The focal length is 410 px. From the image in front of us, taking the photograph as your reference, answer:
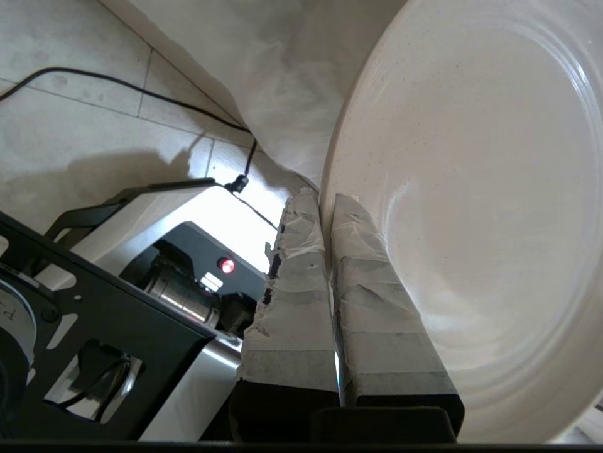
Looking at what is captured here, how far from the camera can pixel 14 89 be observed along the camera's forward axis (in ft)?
2.600

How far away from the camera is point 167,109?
92.9 cm

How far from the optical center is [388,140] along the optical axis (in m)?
0.156

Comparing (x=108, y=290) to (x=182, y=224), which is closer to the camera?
(x=108, y=290)

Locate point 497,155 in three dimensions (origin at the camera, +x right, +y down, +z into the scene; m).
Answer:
(0.084, -0.031, 0.178)

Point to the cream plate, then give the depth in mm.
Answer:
[516,221], 187 mm

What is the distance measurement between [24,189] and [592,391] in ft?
3.191

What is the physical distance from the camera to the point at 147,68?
2.928 feet

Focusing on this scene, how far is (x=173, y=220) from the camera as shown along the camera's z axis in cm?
75.2

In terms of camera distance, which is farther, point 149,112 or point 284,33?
point 149,112

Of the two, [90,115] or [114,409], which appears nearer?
[114,409]

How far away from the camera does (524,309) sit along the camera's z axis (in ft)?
0.632

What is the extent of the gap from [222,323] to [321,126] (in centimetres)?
49.8

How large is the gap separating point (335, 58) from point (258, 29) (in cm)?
11.7

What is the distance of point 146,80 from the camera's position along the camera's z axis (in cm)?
89.5

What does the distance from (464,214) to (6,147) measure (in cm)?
92.6

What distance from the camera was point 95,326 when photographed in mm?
298

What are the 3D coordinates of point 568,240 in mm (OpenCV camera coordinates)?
(127, 6, 198)
